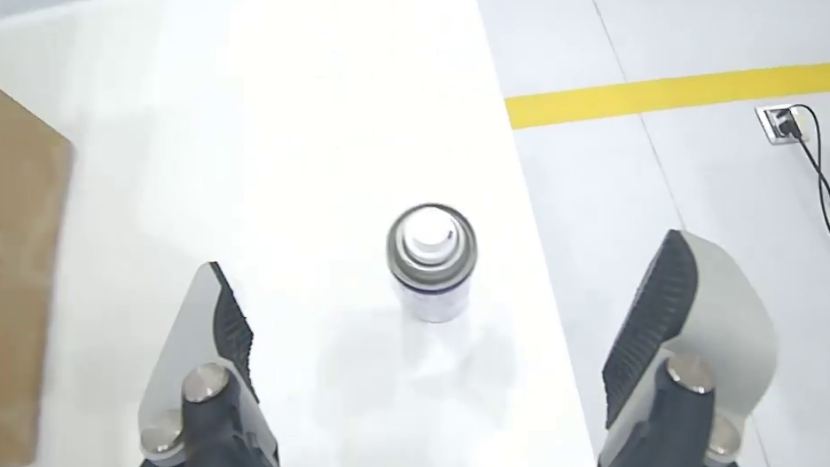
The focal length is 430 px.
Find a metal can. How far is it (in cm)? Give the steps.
Pixel: (433, 251)
Edge pixels: (387, 262), (475, 262)
Apparent size = 475 - 387 = 88 px
Real size ≈ 4.2 cm
Depth = focal length × real size / apparent size = 430 × 4.2 / 88 = 20.5 cm
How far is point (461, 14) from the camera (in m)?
0.377
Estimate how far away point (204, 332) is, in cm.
8.9
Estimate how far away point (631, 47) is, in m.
1.174
